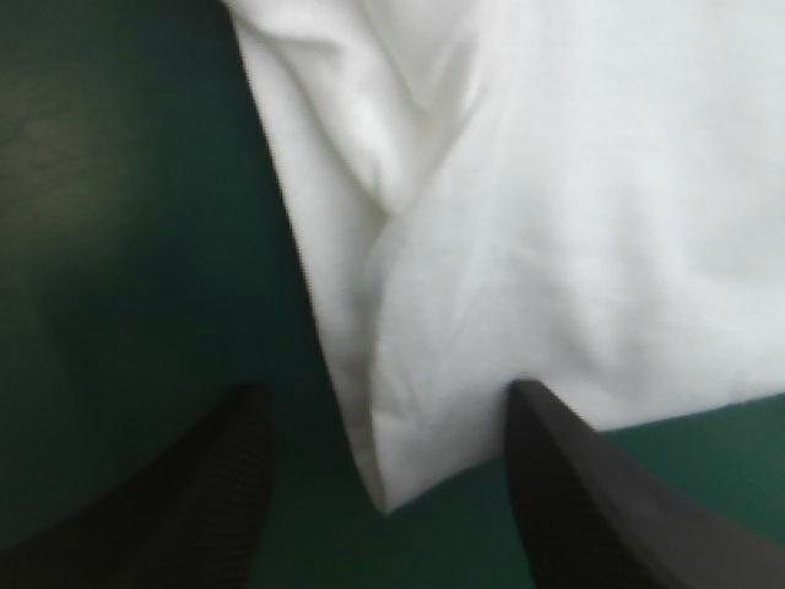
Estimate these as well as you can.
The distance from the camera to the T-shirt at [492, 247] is 10 centimeters.
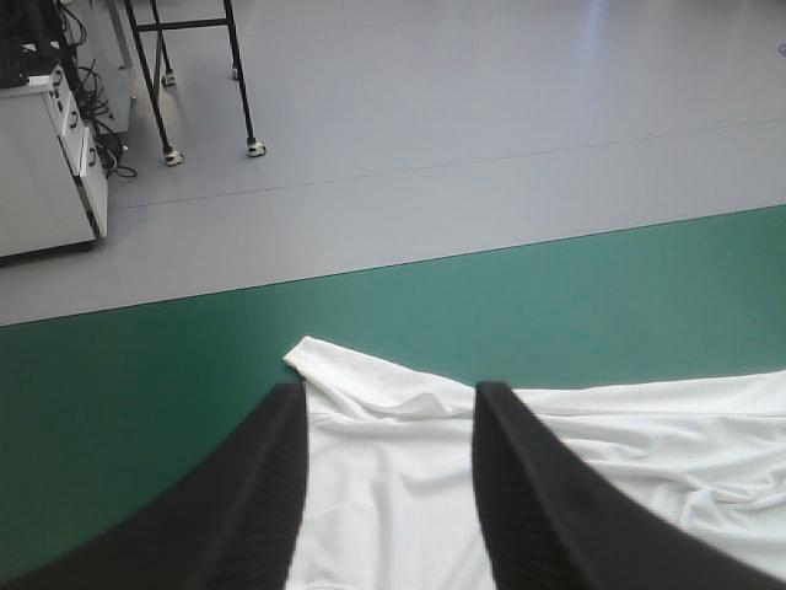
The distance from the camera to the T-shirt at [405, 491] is 51 centimeters.
